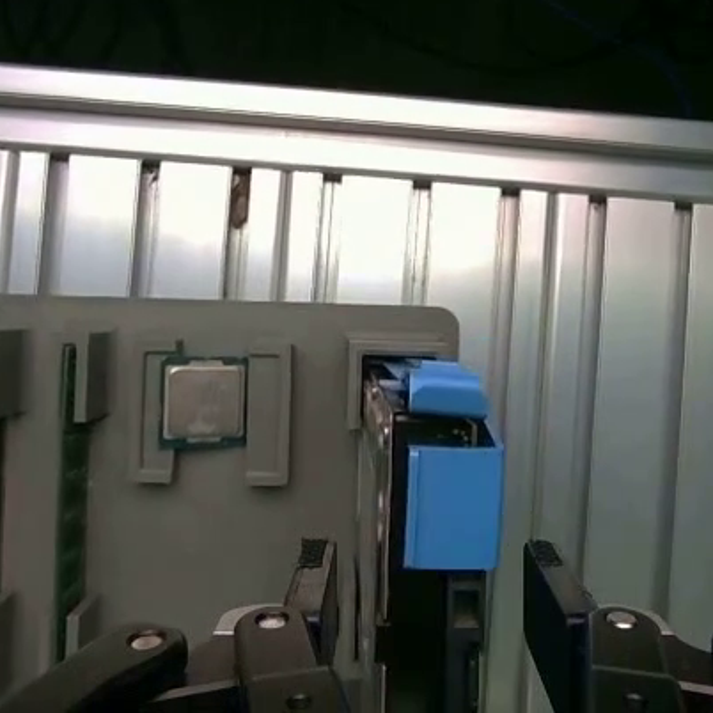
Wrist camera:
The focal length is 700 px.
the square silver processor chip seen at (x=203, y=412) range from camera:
28.8 centimeters
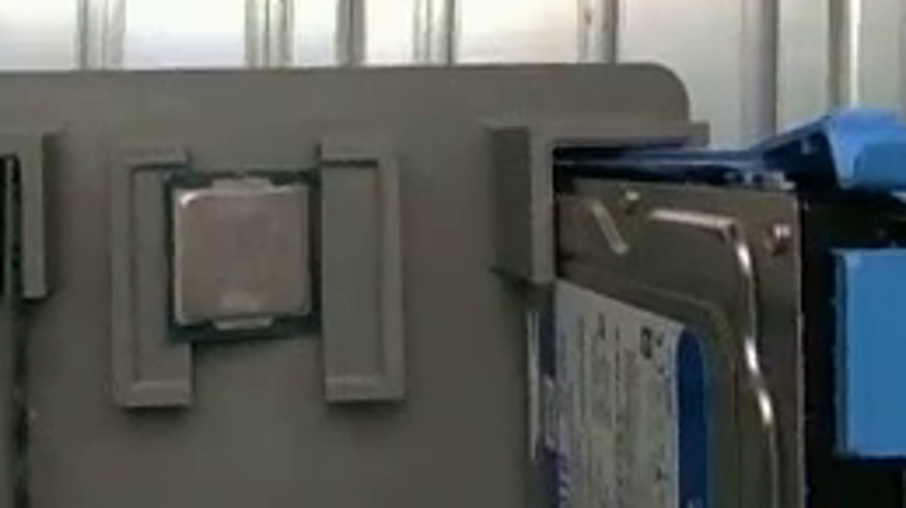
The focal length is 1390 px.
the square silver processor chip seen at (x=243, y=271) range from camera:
31.2 centimeters
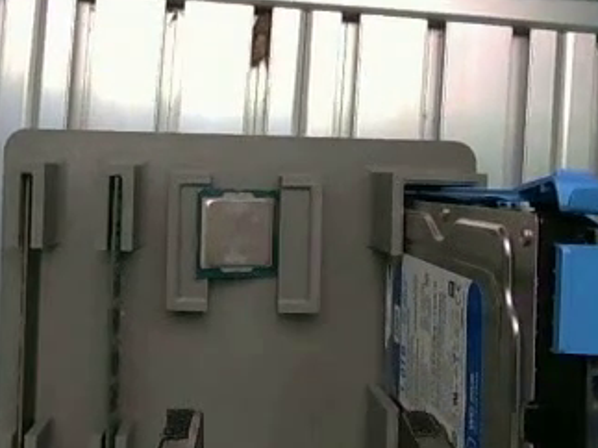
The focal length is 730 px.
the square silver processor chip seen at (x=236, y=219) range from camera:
31.2 centimeters
